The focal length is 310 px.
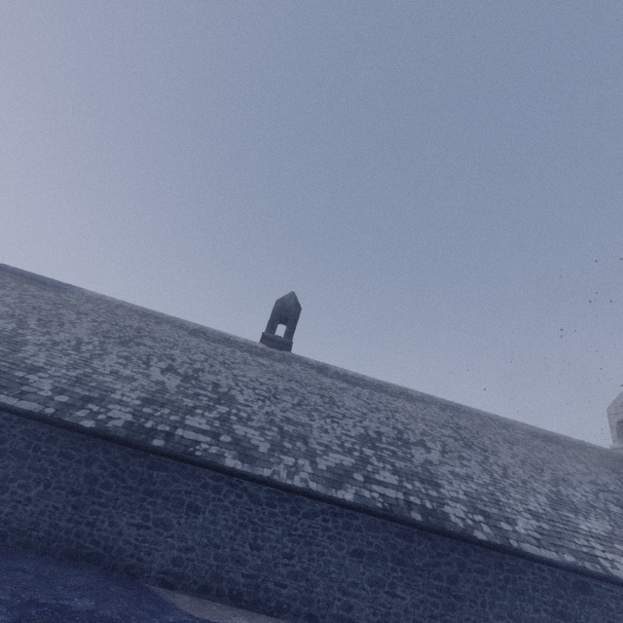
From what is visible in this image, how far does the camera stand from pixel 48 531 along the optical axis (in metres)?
7.76

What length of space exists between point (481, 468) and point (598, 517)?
177 inches

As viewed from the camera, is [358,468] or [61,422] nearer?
[61,422]

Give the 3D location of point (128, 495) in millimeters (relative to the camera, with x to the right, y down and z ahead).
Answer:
(-4893, 4946, 8352)

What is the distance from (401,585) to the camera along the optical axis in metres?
8.57

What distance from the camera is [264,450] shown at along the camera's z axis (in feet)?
32.8

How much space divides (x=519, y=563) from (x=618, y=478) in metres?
11.0

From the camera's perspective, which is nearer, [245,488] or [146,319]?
[245,488]

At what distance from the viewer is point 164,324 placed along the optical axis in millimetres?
16531

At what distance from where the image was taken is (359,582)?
8.44 m

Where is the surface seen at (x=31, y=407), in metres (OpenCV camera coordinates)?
(-7.87, 2.70, 8.76)

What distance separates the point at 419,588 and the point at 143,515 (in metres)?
7.76

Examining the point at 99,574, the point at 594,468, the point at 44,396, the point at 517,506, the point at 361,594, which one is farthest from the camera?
the point at 594,468

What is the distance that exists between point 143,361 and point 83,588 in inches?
288

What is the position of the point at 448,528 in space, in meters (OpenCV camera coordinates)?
(4.07, 6.45, 9.27)

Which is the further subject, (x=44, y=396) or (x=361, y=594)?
(x=44, y=396)

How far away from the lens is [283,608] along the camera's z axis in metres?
7.92

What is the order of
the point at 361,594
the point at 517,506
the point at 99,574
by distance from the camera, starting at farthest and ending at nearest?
1. the point at 517,506
2. the point at 361,594
3. the point at 99,574

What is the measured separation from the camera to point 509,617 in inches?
342

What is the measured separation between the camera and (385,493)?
9859 millimetres

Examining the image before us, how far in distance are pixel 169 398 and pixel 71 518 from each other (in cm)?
387

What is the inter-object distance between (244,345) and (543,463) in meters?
15.7

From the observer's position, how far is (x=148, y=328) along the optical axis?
15469 millimetres
